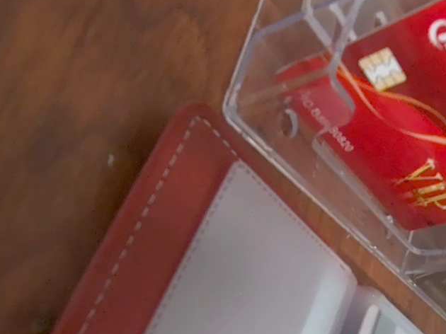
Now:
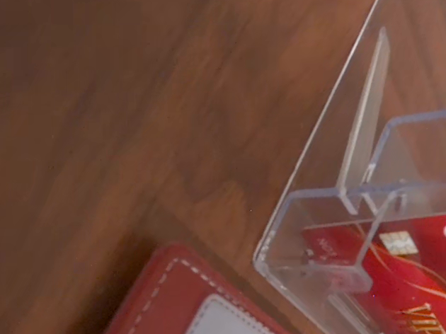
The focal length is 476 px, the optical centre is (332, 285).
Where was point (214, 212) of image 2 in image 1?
[168, 48]
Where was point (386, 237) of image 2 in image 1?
[367, 63]
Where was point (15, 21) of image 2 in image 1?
out of view
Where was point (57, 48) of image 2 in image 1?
out of view
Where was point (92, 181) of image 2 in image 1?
out of view
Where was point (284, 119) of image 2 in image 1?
out of view
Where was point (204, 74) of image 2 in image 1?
out of view
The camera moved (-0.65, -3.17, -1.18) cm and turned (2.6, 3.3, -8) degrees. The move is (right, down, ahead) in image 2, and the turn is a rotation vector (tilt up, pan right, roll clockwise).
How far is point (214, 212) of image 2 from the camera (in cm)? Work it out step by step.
In image 1: (168, 48)
Lens distortion: small, but non-square pixels can throw off triangulation
Estimated depth: about 11.4 cm
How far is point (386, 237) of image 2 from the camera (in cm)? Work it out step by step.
In image 1: (367, 63)
Lens distortion: small, but non-square pixels can throw off triangulation
Estimated depth: about 13.0 cm
